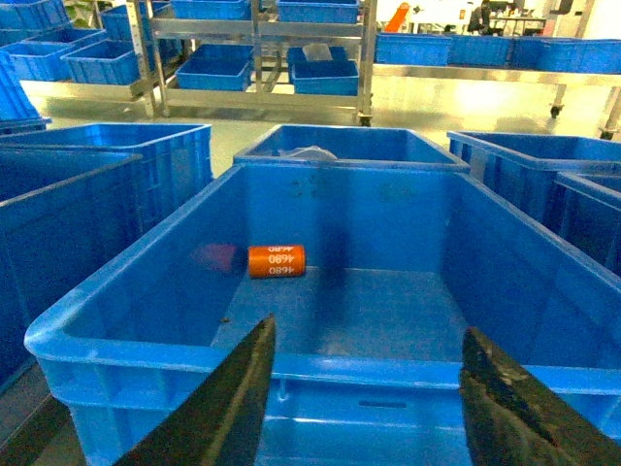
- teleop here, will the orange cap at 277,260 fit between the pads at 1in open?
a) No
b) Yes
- a) No
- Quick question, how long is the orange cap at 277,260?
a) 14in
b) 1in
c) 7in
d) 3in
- d) 3in
